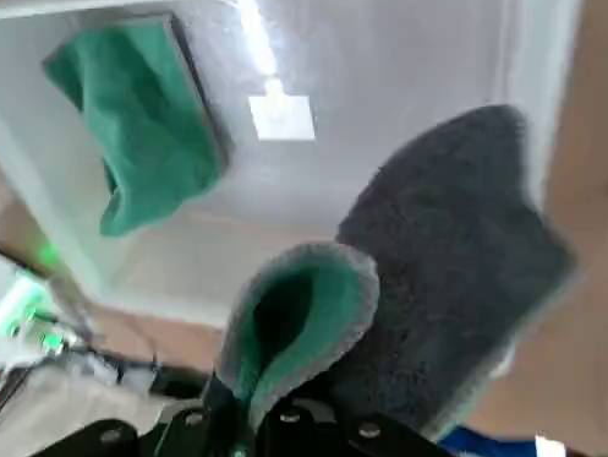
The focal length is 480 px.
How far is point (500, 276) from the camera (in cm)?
15.7
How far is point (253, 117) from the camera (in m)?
0.34
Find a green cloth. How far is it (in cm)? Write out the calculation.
Position in the image: (124, 72)
Endpoints: (103, 27), (168, 215)
Size in pixels = √((168 - 103)² + (215 - 27)²) = 199 px
Real size ≈ 13.5 cm
Depth = focal length × real size / size in pixels = 480 × 13.5 / 199 = 32.6 cm
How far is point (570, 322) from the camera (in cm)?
39.2
